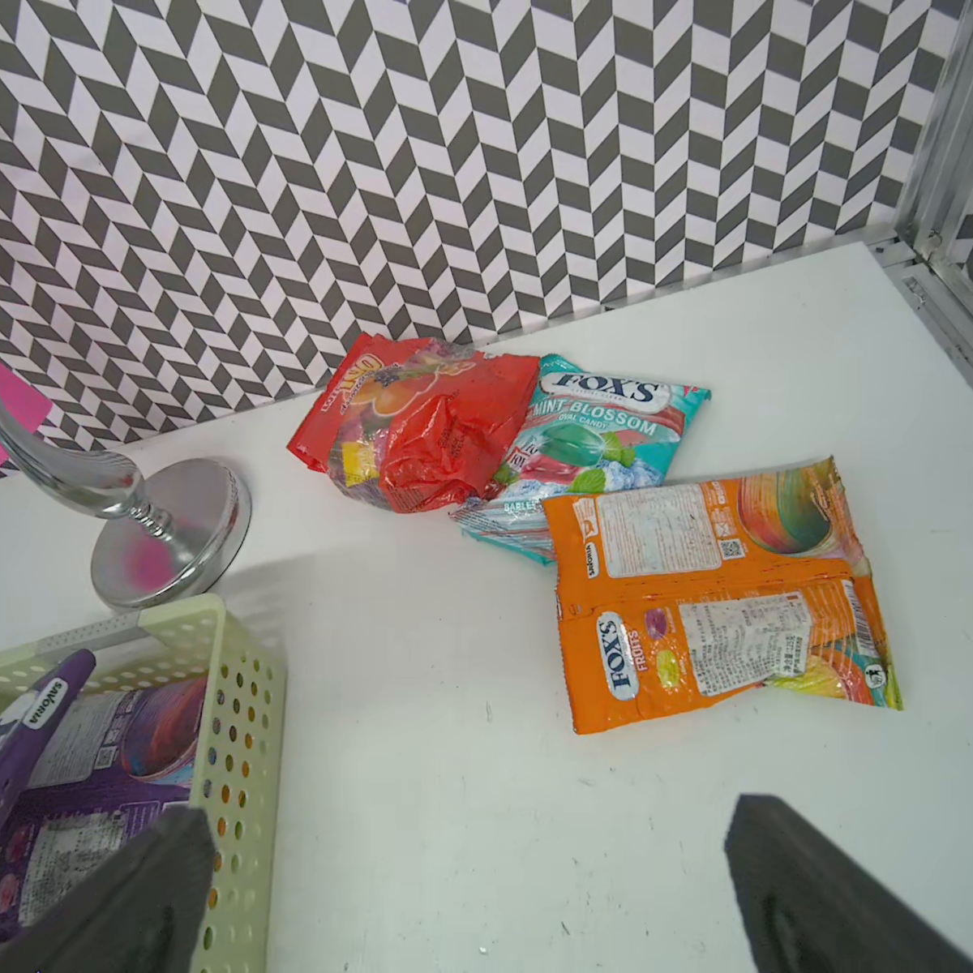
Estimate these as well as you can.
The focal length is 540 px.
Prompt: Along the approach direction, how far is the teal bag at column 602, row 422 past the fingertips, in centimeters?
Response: That'd be 30.8 cm.

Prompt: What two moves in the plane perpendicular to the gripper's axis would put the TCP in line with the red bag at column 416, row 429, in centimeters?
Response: The in-plane displacement from the gripper axis to the red bag at column 416, row 429 amounts to 1.2 cm to the left and 3.9 cm down.

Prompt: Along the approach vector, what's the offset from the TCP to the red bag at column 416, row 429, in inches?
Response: Roughly 12.1 in.

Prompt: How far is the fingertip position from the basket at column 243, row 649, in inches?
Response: Looks like 10.6 in.

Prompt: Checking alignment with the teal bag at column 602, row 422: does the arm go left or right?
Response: Looks like right.

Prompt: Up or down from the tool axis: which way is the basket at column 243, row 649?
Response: In the gripper's own frame, the vertical direction toward the basket at column 243, row 649 is down.

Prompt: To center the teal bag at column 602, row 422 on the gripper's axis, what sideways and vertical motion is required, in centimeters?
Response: The gripper should go 11.9 cm to the right and 3.4 cm down.

